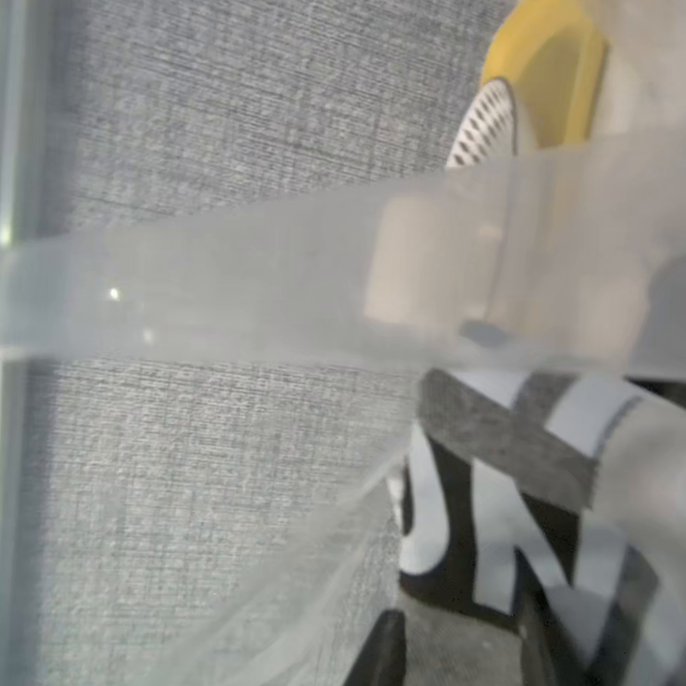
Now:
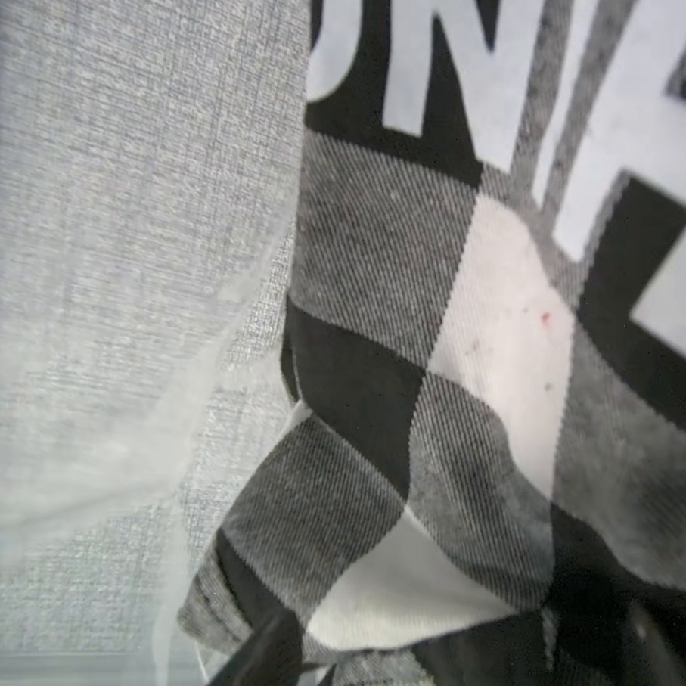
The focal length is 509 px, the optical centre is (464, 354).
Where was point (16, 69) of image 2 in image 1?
[73, 323]
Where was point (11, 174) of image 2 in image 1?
[67, 418]
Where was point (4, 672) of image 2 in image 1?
out of view
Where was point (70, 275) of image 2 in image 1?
[123, 506]
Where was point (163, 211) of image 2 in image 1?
[212, 429]
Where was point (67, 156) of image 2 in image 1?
[120, 393]
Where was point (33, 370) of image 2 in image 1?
[86, 608]
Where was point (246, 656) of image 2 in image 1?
on the gripper
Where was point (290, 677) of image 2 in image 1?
on the gripper
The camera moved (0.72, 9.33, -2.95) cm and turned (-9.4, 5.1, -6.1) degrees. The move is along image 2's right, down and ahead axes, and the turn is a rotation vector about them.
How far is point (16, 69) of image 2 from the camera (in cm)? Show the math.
Match in image 1: (73, 323)
Lens distortion: small, but non-square pixels can throw off triangulation
Depth by eye ≈ 43.9 cm
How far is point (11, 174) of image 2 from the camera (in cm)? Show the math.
Match in image 1: (67, 418)
Lens distortion: small, but non-square pixels can throw off triangulation
Depth by eye ≈ 46.4 cm
